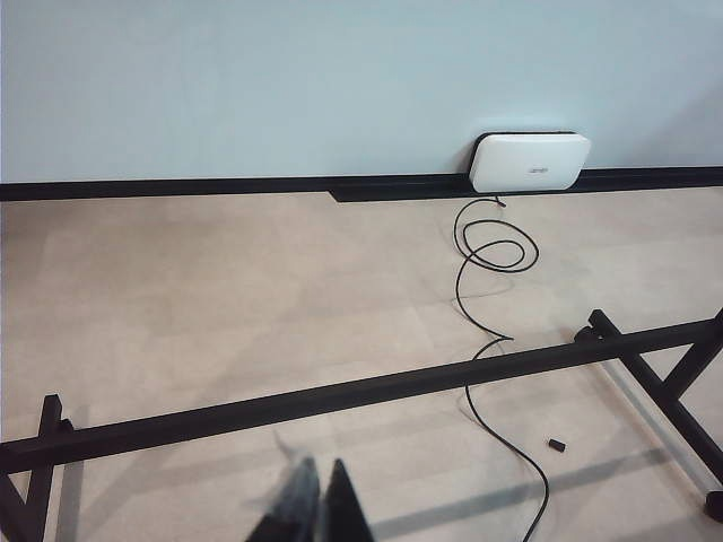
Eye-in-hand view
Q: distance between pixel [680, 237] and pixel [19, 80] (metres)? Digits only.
2.021
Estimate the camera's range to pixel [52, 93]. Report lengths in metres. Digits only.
0.392
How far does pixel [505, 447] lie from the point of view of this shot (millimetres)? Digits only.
1105
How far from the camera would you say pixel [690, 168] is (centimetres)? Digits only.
65.5
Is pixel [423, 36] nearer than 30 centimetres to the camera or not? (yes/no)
no
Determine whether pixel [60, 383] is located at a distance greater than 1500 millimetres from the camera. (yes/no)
no
